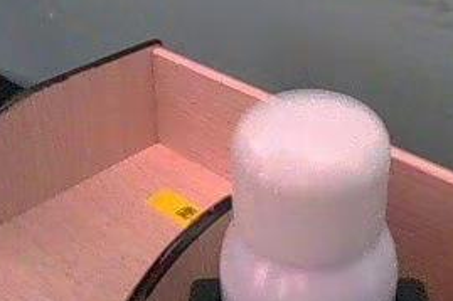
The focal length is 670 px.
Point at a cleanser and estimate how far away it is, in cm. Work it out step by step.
Pixel: (310, 264)
Opposite edges: (219, 266), (396, 263)
Size in pixels = √((396 - 219)² + (266 - 263)²) = 177 px
True size ≈ 3.9 cm
Depth = focal length · true size / size in pixels = 670 · 3.9 / 177 = 14.8 cm
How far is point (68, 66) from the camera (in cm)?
52.5
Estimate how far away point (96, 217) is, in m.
0.291
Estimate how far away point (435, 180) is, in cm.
23.4
